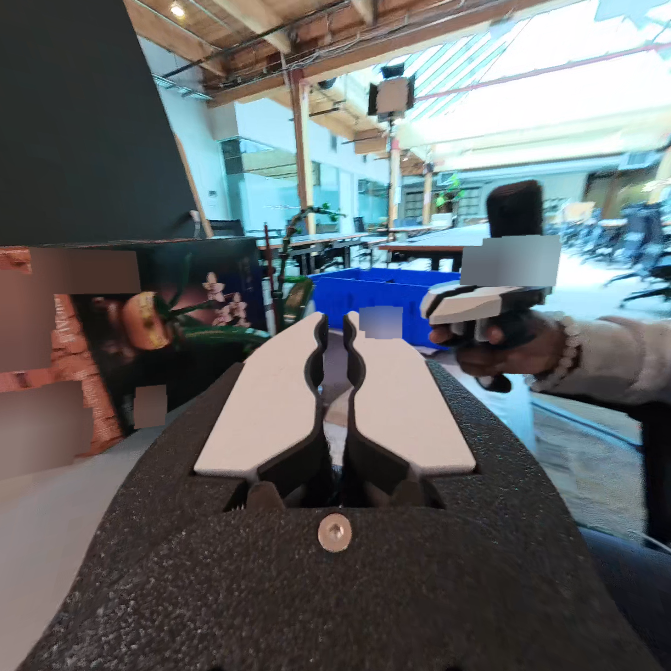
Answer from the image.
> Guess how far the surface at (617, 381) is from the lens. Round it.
roughly 0.28 meters
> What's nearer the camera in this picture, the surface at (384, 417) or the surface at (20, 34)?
the surface at (384, 417)
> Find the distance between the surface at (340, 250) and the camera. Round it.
roughly 4.25 meters
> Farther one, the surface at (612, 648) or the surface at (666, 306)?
the surface at (666, 306)
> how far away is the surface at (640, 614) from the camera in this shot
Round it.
roughly 0.24 meters
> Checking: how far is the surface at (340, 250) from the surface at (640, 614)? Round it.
roughly 4.29 meters
